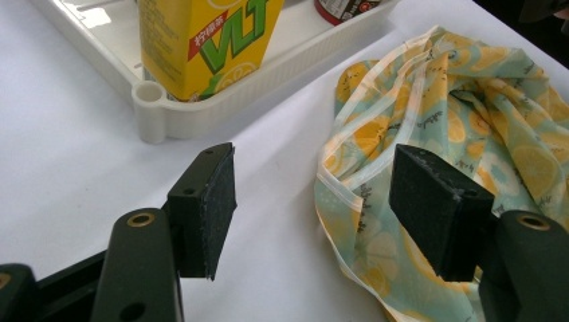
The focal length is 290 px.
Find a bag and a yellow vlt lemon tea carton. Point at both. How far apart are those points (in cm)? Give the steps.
Bag: pixel (490, 103), depth ≈ 30.4 cm
Yellow vlt lemon tea carton: pixel (204, 36), depth ≈ 13.8 cm
Difference across the image ≈ 25.6 cm
Depth difference = 30.4 - 13.8 = 16.6 cm
Straight-line distance = sqrt(difference across the image^2 + depth difference^2) = sqrt(25.6^2 + 16.6^2) = 30.5 cm
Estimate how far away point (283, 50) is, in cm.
25.6
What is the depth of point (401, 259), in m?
0.137
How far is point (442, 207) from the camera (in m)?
0.074
